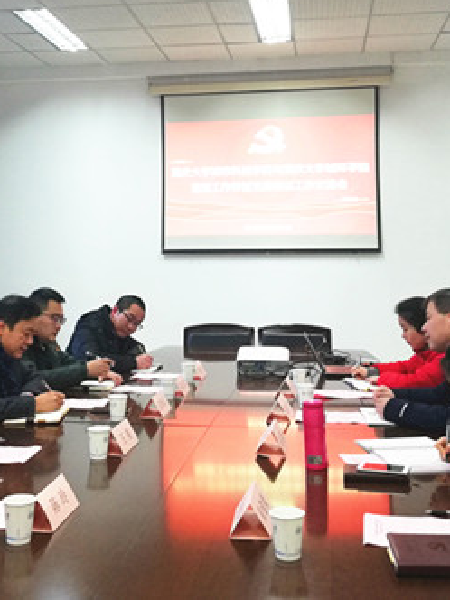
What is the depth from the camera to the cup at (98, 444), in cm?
258.0
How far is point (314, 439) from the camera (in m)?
2.494
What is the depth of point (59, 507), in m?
2.008
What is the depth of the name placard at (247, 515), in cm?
192.7
